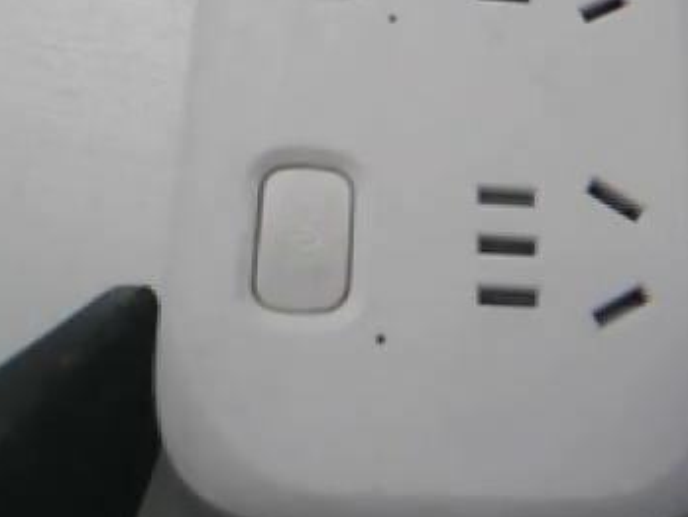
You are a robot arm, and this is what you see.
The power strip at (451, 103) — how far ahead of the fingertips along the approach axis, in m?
0.02 m
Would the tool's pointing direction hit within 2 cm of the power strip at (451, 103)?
no
